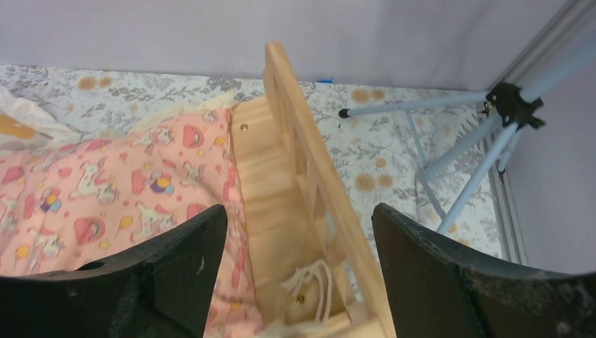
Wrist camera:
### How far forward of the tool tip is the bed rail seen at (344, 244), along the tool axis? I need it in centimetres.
3.4

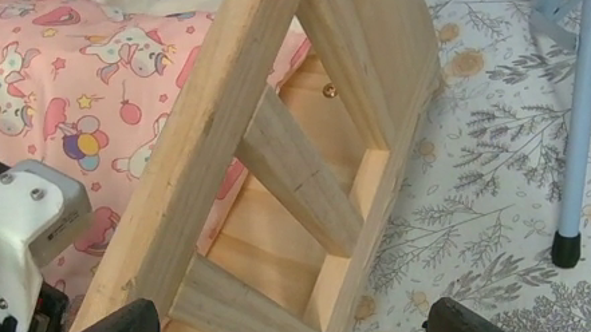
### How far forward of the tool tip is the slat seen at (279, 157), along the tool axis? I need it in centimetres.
10.4

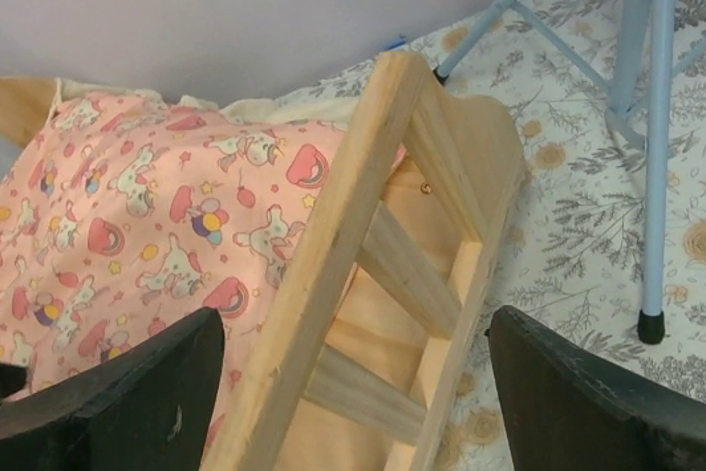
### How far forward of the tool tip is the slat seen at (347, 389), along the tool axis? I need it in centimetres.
4.6

